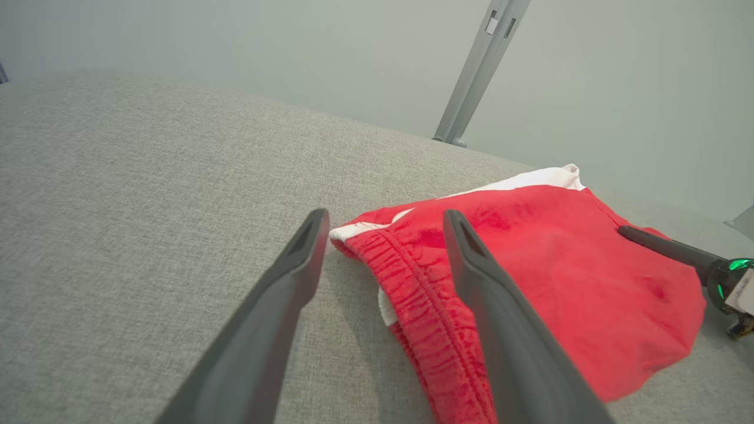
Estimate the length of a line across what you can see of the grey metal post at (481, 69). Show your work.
True size ≈ 5.8 cm
Edges: (465, 62), (493, 74)
Size in pixels = √((493 - 465)² + (74 - 62)²) = 30 px
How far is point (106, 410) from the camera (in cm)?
9.4
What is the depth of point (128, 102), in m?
0.226
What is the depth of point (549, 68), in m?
0.526
